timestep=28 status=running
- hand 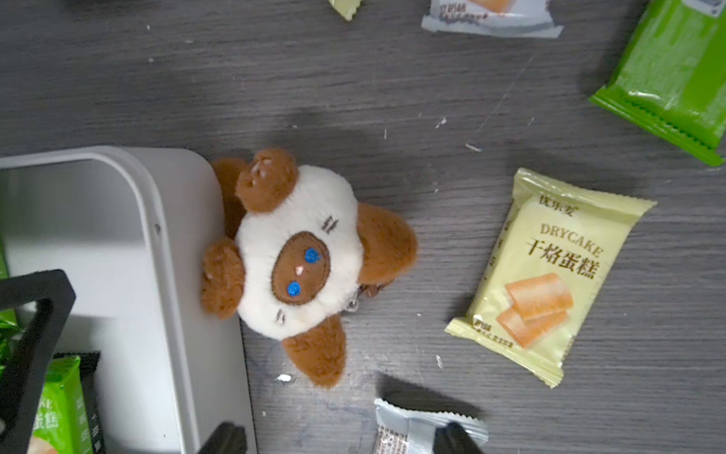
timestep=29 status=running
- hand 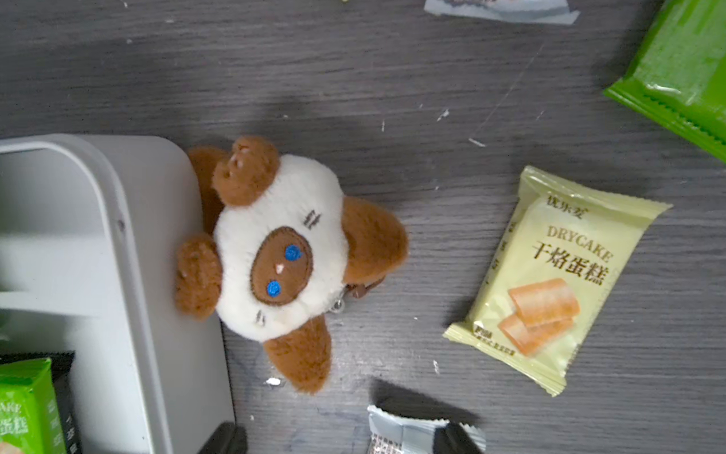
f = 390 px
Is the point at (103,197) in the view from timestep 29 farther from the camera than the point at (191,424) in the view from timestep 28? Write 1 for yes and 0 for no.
0
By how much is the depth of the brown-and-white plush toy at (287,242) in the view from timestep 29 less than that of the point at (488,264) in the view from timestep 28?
33mm
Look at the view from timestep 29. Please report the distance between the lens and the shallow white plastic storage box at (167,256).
roughly 149mm
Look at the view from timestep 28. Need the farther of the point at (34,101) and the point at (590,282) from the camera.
the point at (34,101)
